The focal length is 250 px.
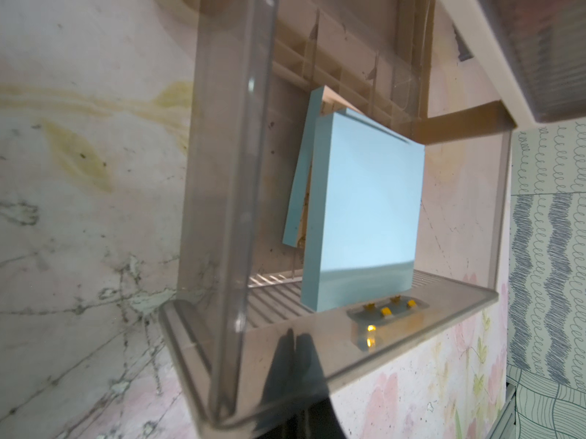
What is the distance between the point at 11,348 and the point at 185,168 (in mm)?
78

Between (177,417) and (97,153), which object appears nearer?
(97,153)

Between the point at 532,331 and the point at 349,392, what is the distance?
587 mm

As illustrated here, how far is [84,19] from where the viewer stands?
85mm

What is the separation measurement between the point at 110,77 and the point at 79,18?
0.019 metres

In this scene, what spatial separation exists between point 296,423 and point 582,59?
153 mm

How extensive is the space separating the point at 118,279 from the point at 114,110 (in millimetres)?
60

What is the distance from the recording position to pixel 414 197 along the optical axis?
0.446 ft

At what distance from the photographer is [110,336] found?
0.094 m

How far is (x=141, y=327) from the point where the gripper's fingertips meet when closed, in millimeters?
62

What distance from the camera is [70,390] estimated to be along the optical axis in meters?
0.087

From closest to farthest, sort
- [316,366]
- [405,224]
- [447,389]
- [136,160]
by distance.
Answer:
1. [316,366]
2. [136,160]
3. [405,224]
4. [447,389]

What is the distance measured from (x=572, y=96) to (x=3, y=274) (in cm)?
23.3

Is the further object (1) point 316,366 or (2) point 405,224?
(2) point 405,224

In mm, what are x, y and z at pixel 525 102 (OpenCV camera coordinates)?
(116, -54, 121)

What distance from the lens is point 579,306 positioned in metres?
0.473

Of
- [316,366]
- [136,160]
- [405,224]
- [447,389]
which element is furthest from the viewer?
[447,389]

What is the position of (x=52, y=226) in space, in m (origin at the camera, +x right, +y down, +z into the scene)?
(-0.080, 0.002, 0.083)

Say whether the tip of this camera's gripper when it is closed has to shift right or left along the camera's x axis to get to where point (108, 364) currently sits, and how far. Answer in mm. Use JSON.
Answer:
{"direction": "left", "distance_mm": 70}

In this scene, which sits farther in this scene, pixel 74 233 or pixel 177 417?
pixel 177 417

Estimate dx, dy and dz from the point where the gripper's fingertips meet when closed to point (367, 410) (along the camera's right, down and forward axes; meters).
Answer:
(0.058, 0.093, 0.101)

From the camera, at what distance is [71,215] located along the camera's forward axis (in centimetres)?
8.6

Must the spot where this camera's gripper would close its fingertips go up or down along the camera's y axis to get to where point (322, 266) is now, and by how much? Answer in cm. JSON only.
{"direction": "up", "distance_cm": 3.0}

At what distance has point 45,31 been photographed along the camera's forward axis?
80 mm

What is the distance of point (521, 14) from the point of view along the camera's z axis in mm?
75

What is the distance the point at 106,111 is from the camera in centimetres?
9.0

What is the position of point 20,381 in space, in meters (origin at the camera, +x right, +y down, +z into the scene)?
(-0.086, 0.048, 0.080)
